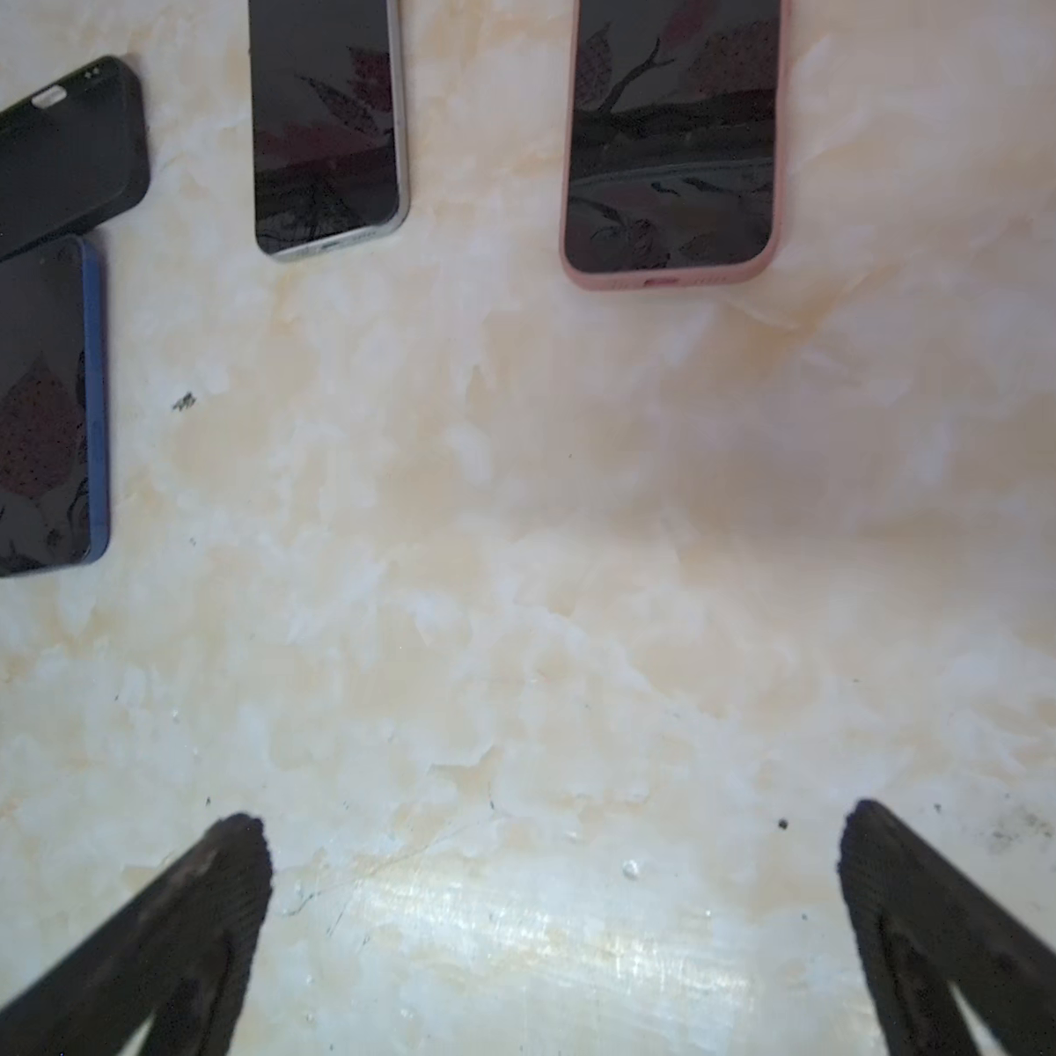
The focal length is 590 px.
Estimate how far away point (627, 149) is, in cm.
20.8
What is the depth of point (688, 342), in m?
0.203
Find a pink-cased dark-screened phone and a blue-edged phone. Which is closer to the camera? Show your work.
Pink-cased dark-screened phone: pixel (678, 68), depth ~ 20.6 cm
Blue-edged phone: pixel (44, 327), depth ~ 28.2 cm
Depths: 20.6 < 28.2
Closer: pink-cased dark-screened phone
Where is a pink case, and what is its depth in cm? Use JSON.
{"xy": [684, 276], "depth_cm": 20.0}
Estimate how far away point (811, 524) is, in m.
0.184
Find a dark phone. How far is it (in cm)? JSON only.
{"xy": [326, 46], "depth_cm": 25.0}
